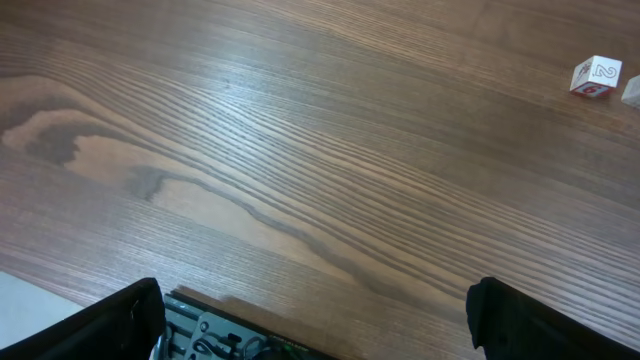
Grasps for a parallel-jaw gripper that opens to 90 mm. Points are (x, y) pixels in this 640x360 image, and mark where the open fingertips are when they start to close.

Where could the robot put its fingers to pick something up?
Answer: [[580, 103], [582, 57]]

